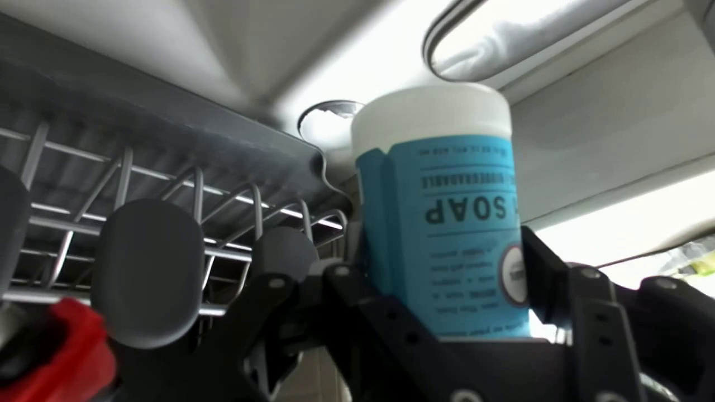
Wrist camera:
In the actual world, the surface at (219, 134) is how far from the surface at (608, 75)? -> Just about 212 millimeters.
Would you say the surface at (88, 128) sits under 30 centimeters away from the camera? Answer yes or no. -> Yes
